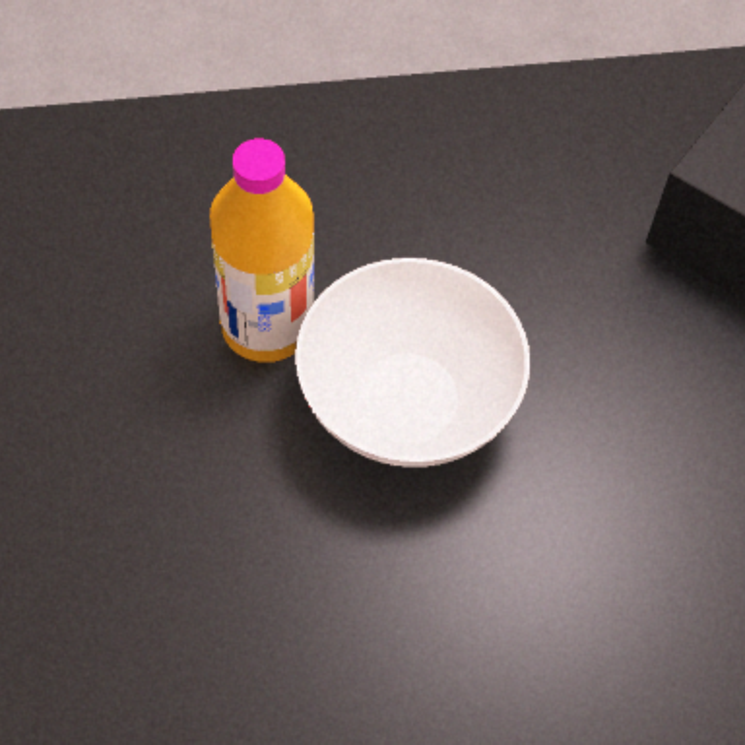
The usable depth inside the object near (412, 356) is 5.5 cm.
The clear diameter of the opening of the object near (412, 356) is 14.0 cm.
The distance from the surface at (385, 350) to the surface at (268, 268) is 13.2 cm.
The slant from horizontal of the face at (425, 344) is 42 degrees.
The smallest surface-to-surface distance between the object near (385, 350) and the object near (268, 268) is 0.7 cm.
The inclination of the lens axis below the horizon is 61 degrees.
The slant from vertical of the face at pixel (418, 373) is 90 degrees.
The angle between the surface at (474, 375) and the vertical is 45 degrees.
